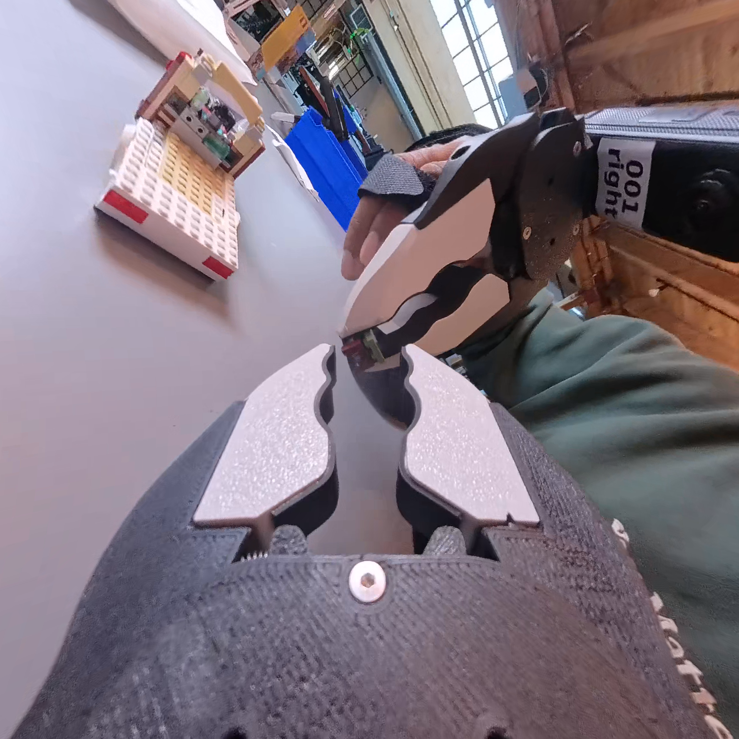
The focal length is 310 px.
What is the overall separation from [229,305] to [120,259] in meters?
0.061

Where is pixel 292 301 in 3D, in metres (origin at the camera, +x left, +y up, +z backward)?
(0.069, 0.062, -0.279)

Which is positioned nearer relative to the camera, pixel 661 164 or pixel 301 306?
pixel 661 164

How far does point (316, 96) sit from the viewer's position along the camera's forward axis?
6.971ft

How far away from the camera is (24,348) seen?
101 millimetres

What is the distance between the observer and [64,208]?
5.44 inches

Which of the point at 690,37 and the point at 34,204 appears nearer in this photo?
the point at 34,204

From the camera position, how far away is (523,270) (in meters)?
0.167

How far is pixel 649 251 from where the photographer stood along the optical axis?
403.1cm

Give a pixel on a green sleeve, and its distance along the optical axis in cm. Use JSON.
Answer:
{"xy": [599, 400], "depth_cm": 29.8}

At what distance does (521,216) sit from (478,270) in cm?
3.0

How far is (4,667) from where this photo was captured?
7.0 cm

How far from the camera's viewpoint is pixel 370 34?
16.107 feet

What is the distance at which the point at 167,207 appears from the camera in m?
0.161

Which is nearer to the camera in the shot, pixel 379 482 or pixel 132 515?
pixel 132 515

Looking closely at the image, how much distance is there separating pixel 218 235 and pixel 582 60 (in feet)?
17.257

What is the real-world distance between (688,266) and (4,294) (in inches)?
211.52

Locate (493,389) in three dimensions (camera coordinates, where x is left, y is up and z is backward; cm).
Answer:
(-15.6, -2.6, -39.2)

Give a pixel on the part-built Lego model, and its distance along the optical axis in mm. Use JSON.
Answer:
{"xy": [180, 180], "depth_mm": 188}
